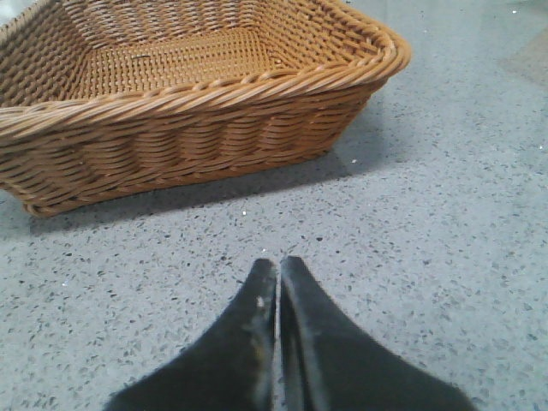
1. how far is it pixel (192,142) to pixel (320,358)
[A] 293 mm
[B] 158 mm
[B]
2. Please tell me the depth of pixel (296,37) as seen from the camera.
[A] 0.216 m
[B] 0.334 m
[B]
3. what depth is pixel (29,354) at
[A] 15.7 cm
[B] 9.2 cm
[A]
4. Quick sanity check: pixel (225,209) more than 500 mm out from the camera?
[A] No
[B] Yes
[A]
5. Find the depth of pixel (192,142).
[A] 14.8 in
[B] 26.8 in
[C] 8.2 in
[C]
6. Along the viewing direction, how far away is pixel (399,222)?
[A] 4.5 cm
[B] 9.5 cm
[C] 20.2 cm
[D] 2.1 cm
[C]
